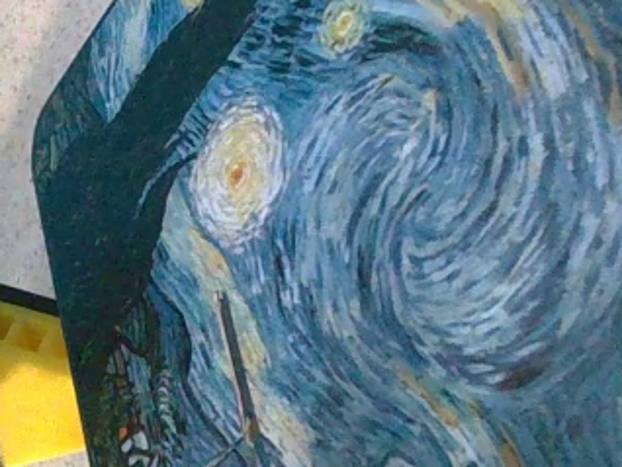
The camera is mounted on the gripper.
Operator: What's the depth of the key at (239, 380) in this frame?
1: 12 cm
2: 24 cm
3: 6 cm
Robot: 1
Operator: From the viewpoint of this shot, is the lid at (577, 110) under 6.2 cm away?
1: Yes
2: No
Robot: 2
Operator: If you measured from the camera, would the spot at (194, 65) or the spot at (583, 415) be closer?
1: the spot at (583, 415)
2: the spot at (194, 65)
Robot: 1
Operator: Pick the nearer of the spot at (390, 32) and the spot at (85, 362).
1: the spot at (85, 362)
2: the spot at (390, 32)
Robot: 2
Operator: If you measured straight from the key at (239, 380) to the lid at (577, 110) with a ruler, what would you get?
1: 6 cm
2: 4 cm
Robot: 1
